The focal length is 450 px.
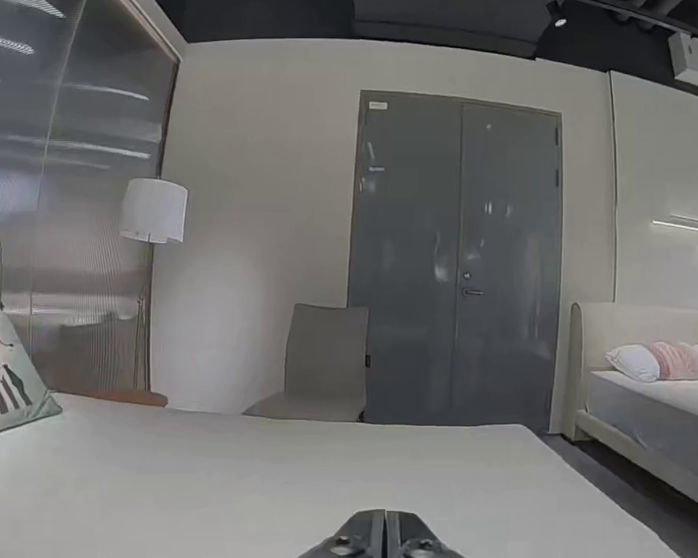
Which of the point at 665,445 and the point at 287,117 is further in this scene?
the point at 287,117

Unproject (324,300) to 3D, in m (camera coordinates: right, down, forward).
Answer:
(-0.157, 0.139, 2.897)

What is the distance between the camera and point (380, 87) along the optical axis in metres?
2.969

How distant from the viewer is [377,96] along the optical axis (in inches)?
116.75

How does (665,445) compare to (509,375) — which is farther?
(509,375)

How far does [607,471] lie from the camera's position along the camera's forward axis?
2049mm

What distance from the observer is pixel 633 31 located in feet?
9.641

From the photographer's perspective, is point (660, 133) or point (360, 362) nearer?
point (360, 362)

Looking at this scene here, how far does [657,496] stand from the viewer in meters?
1.632

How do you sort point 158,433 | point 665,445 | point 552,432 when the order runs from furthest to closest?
point 552,432, point 665,445, point 158,433

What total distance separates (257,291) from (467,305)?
4.541 ft

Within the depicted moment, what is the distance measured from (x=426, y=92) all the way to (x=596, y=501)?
9.333ft

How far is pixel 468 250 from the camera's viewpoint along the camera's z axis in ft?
9.491

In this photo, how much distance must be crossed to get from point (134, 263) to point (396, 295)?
171.9cm

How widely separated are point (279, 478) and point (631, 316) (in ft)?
8.822

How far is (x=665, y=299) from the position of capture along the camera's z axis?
9.072 feet

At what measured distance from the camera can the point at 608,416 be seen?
2.213 meters

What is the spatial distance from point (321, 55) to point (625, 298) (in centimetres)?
279.2

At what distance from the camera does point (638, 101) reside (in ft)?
9.409

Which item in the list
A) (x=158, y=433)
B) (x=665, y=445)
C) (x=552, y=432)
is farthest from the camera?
(x=552, y=432)

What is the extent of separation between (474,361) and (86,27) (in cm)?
308.9

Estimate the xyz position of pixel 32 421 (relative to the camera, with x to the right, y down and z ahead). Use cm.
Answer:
(-90.0, 36.9, 102.2)

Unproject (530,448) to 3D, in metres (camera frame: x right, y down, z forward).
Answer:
(0.478, 0.448, 1.063)
